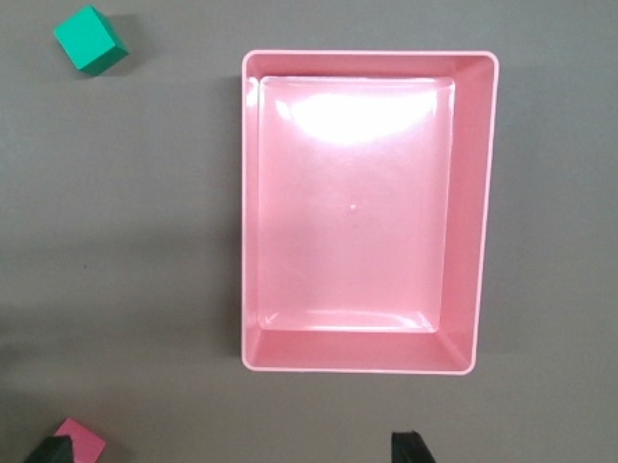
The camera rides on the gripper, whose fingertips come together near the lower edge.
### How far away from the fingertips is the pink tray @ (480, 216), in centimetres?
44.0

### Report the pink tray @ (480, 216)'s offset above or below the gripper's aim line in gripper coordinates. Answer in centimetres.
up: 4.5

